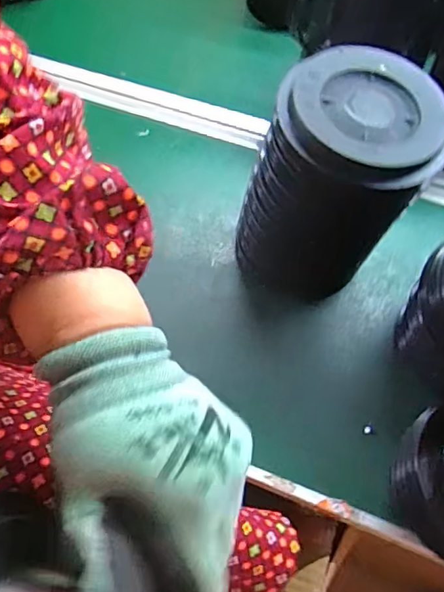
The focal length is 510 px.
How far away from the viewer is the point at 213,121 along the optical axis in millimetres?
592

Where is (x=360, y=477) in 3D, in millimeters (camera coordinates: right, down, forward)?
(109, 145, 410)

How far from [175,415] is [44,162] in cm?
13.1

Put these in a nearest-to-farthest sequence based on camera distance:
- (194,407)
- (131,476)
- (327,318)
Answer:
(131,476)
(194,407)
(327,318)

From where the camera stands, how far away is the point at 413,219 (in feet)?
1.753

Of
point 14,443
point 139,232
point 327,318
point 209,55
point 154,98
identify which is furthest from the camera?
point 209,55

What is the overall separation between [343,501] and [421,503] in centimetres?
5.6

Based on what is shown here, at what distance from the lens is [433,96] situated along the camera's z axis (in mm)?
368

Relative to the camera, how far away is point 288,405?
0.452 m

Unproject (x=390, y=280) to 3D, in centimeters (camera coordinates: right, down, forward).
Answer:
(16.0, -1.4, 50.6)

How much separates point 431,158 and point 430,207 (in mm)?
208

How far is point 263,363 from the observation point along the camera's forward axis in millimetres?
474

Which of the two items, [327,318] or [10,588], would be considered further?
[327,318]

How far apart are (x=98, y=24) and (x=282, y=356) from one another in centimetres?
83.4

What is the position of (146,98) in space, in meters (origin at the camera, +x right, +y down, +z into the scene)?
(-0.092, -0.233, 0.606)

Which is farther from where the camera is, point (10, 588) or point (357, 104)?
point (357, 104)

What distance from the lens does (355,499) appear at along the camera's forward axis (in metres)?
0.404

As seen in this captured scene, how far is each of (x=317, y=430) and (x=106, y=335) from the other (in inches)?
10.71

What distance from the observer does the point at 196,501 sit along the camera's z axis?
0.592 feet

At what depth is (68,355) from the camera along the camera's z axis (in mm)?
217

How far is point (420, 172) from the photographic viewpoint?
34.6 cm

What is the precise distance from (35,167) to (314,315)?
1.071ft

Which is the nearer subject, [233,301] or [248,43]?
[233,301]
